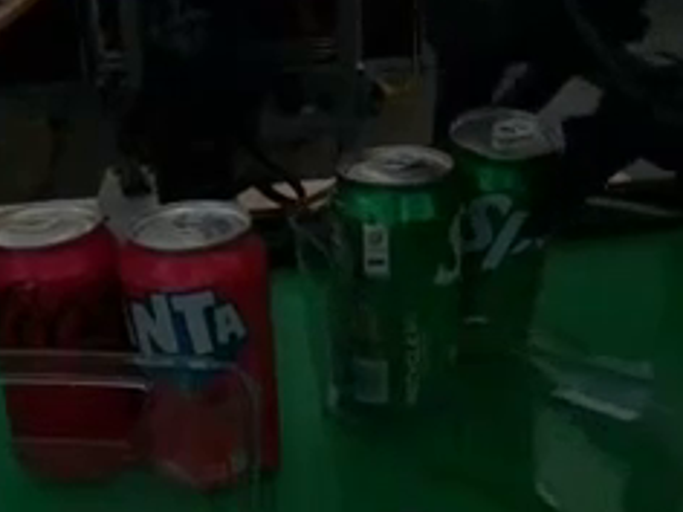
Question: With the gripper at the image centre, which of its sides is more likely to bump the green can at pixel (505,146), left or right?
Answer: Right

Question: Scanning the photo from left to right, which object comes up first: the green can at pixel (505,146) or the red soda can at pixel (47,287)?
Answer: The red soda can

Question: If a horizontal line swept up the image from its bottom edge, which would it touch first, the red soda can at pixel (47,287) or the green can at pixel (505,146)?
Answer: The red soda can

